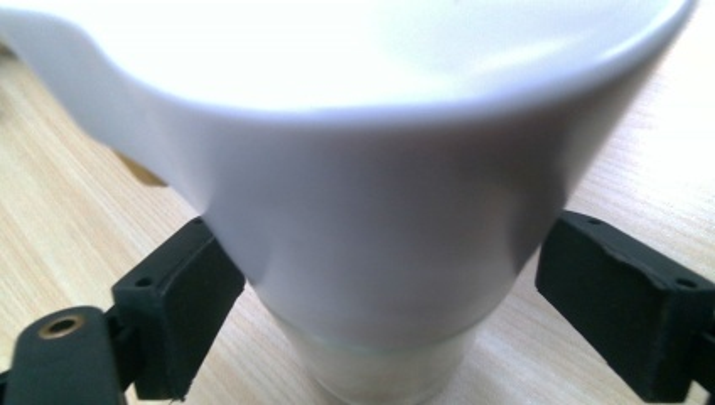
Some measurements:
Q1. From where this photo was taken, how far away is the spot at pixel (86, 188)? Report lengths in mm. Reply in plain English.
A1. The camera is separated from the spot at pixel (86, 188) by 215 millimetres.

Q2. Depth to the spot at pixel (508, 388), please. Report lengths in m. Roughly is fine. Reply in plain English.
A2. Looking through the camera, the spot at pixel (508, 388) is about 0.13 metres away.

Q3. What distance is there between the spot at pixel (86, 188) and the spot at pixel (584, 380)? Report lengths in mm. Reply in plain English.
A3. The actual distance between the spot at pixel (86, 188) and the spot at pixel (584, 380) is close to 268 millimetres.

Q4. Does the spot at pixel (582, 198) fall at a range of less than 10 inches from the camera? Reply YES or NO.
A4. YES

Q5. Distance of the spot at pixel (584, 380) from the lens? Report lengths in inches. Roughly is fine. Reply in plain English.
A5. From where the picture was taken, the spot at pixel (584, 380) is about 5 inches away.

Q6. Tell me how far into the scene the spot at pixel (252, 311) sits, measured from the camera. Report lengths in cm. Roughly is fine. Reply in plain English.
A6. The distance between the lens and the spot at pixel (252, 311) is 16 centimetres.

